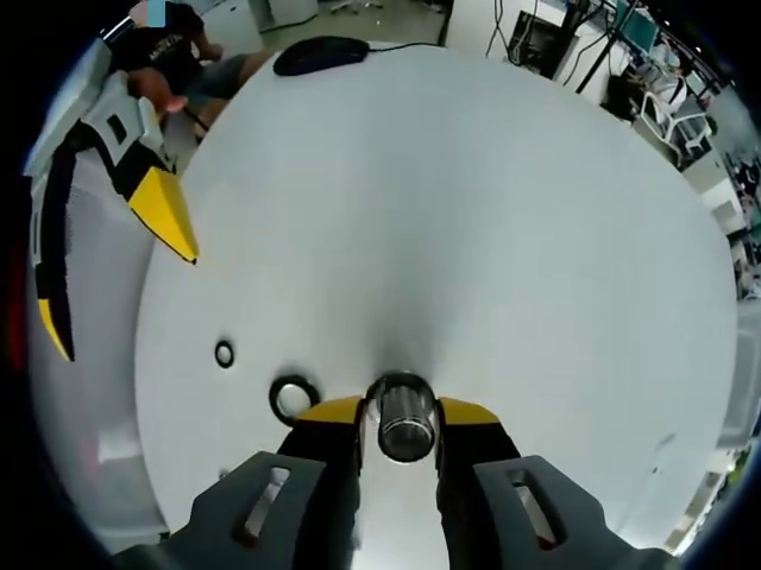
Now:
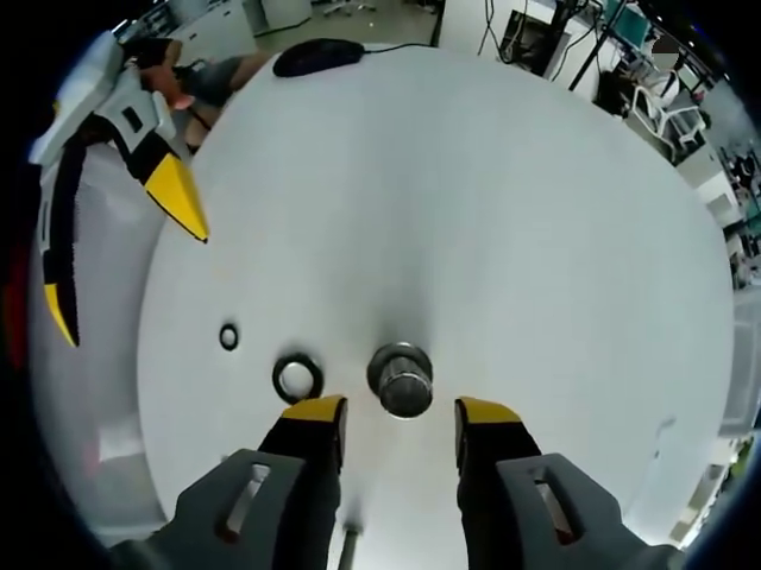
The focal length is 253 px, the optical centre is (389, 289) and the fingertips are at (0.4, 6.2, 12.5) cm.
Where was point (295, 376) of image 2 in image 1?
[291, 398]
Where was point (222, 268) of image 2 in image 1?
[216, 284]
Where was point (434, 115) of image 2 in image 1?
[440, 118]
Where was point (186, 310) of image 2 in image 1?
[182, 325]
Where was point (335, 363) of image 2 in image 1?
[333, 385]
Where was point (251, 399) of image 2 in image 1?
[248, 416]
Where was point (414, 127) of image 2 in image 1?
[419, 131]
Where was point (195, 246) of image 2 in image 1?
[185, 264]
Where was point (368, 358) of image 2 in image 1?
[367, 381]
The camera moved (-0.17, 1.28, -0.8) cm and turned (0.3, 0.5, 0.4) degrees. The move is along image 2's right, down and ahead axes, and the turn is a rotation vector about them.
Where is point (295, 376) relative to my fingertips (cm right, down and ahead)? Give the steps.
In image 1: (291, 398)
Lens distortion: too large to triangulate
Depth by eye ≈ 14.4 cm
Right of the camera ≈ -5.9 cm
Down from the camera ≈ 5.5 cm
From the fingertips = (right, down, depth) - fingertips = (-5.9, 5.5, 14.4) - (0.4, 6.2, 12.5) = (-6.3, -0.7, 1.9) cm
Is that point where the fingertips would close? no
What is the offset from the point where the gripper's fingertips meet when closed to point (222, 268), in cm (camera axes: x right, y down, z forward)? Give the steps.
In image 1: (216, 284)
Lens distortion: too large to triangulate
Depth by eye ≈ 15.9 cm
Right of the camera ≈ -12.4 cm
Down from the camera ≈ -1.5 cm
From the fingertips = (right, down, depth) - fingertips = (-12.4, -1.5, 15.9) - (0.4, 6.2, 12.5) = (-12.8, -7.7, 3.4) cm
Is that point where the fingertips would close? no
